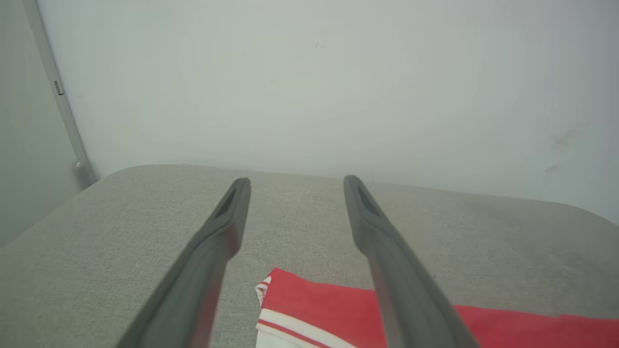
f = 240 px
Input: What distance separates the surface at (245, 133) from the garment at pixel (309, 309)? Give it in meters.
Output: I'd say 0.511 meters.
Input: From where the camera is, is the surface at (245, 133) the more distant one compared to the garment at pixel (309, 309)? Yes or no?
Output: Yes.
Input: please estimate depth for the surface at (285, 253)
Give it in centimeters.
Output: Somewhere near 30.6 centimeters.
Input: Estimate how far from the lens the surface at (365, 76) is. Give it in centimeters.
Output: It's roughly 58.4 centimeters from the lens.
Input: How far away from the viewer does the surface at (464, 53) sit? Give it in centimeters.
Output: 55.8 centimeters.
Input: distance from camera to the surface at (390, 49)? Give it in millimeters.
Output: The depth is 557 millimeters.
